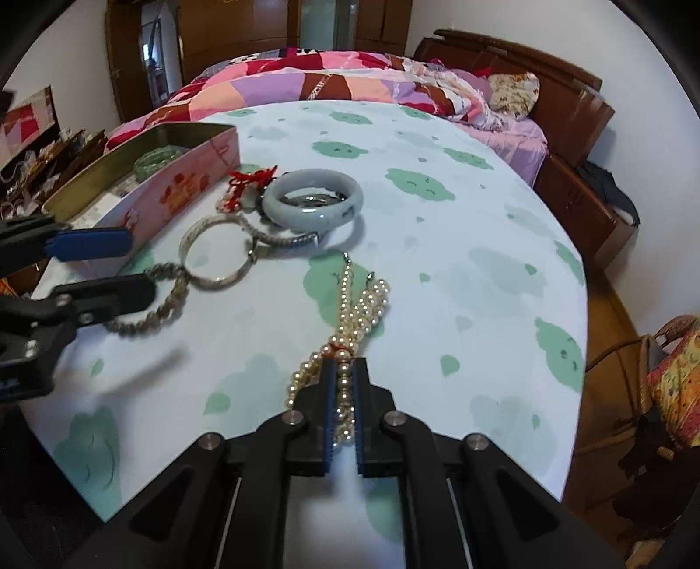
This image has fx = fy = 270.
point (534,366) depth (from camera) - 12.7 centimetres
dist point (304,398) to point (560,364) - 15.8 centimetres
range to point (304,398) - 9.2 centimetres
